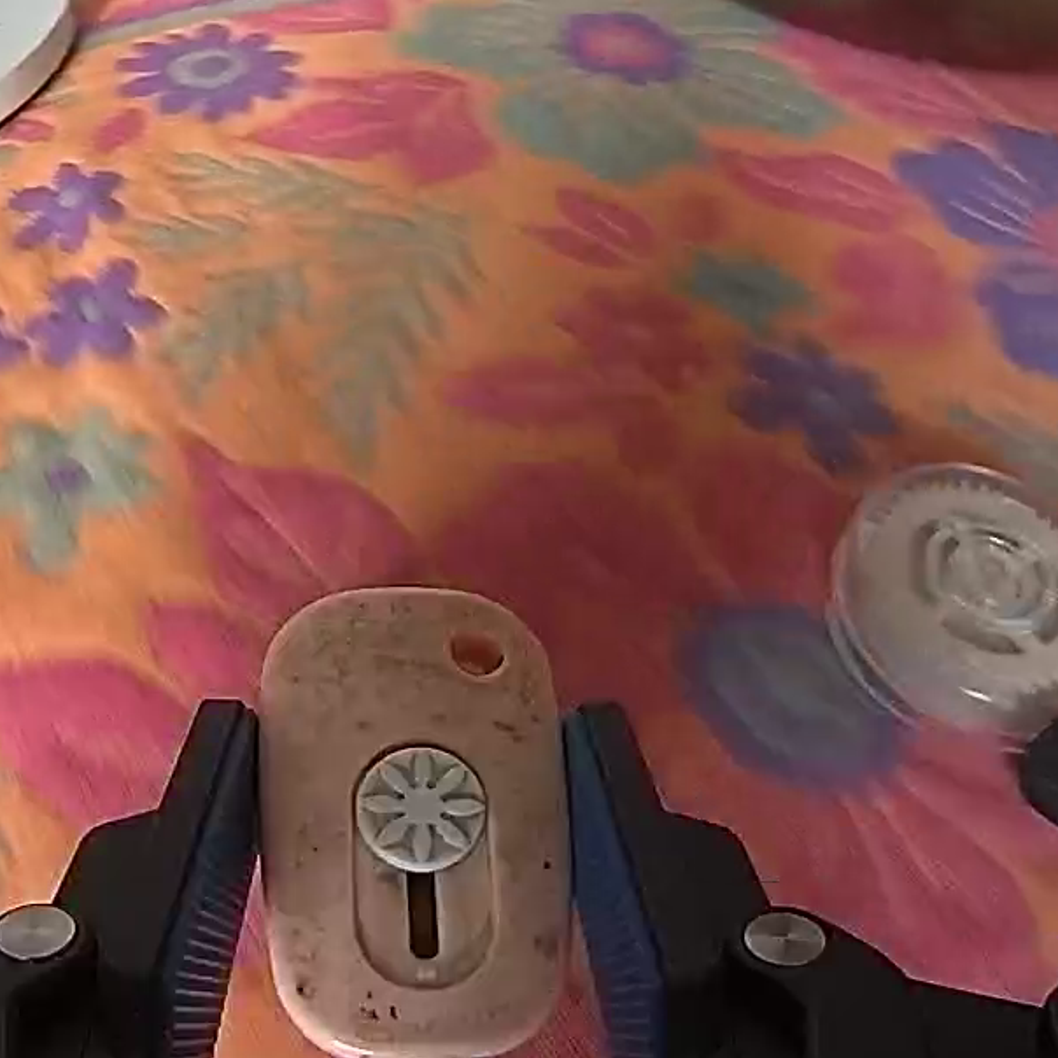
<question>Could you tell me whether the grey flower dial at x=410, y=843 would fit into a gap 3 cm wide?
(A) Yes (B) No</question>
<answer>(A)</answer>
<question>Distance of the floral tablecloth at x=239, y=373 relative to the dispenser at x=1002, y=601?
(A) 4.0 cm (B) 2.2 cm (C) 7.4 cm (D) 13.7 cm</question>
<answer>(D)</answer>
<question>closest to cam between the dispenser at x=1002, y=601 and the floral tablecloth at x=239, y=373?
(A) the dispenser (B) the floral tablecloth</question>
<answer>(A)</answer>
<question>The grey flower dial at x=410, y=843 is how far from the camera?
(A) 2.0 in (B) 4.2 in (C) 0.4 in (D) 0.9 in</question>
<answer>(B)</answer>
